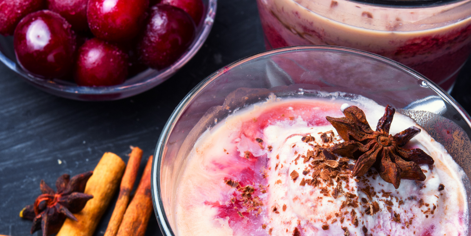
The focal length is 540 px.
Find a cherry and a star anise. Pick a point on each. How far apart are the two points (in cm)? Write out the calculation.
Cherry: pixel (44, 44), depth ≈ 17.7 cm
Star anise: pixel (379, 147), depth ≈ 14.7 cm
Difference in the image plane ≈ 10.7 cm
Depth difference = 17.7 − 14.7 = 3.0 cm
Total distance = √(difference in the image plane² + depth difference²) = √(10.7² + 3.0²) = 11.1 cm
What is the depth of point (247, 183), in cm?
14.8
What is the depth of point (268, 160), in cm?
15.1
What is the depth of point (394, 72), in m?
0.155
